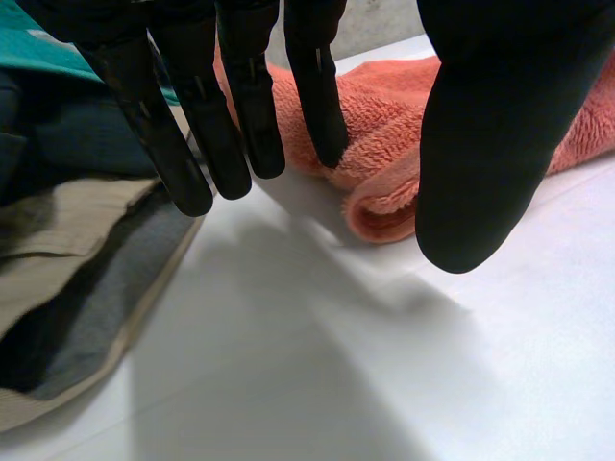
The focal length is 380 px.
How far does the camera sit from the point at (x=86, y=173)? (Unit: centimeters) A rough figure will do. 20 centimeters
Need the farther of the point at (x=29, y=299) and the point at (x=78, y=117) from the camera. The point at (x=78, y=117)
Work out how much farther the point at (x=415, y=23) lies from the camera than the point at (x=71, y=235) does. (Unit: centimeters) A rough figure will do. 54 centimeters
